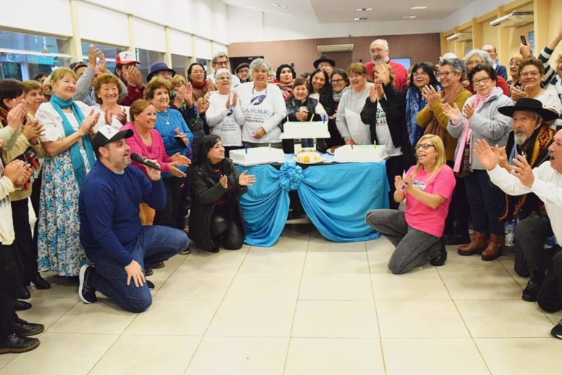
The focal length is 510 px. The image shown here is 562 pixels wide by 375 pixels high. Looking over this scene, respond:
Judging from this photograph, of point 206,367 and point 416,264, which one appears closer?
point 206,367

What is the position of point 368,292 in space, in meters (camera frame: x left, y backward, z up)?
(-0.56, -3.29, -0.68)

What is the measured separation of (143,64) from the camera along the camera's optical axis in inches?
408

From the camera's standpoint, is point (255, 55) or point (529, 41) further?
point (255, 55)

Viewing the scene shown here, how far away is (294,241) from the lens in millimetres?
4453

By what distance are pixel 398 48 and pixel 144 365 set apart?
15456 millimetres

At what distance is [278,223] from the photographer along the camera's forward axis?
4359 mm

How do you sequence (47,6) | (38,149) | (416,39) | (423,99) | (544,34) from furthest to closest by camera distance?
(416,39), (544,34), (47,6), (423,99), (38,149)

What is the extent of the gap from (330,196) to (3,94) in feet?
8.35

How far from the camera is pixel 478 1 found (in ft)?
39.8

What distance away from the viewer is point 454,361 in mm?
2428

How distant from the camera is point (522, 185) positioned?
2.96 meters

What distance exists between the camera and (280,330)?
282 centimetres

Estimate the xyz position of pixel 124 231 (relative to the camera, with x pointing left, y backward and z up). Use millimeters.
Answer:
(994, -3232, -280)

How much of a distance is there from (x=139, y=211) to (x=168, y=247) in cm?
32

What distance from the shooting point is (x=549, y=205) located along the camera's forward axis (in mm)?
2865

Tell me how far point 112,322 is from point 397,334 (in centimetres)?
165

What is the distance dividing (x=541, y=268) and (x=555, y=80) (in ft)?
5.03

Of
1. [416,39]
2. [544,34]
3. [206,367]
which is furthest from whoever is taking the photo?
[416,39]

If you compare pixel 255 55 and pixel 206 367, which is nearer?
pixel 206 367

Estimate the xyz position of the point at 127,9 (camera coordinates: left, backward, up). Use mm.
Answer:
(2663, -8867, 3095)

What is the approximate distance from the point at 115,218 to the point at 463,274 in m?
2.36

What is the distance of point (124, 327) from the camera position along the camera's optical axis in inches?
117
